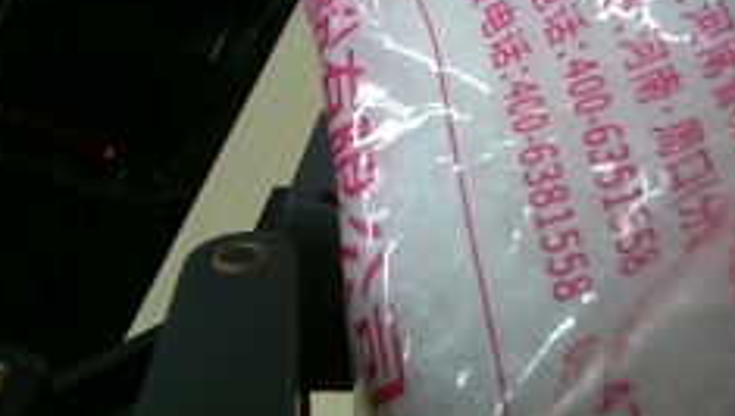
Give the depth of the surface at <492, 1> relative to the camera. ~8.0 centimeters
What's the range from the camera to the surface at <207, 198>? ~52.2 centimeters
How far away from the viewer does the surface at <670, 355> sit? ~5.8 centimeters
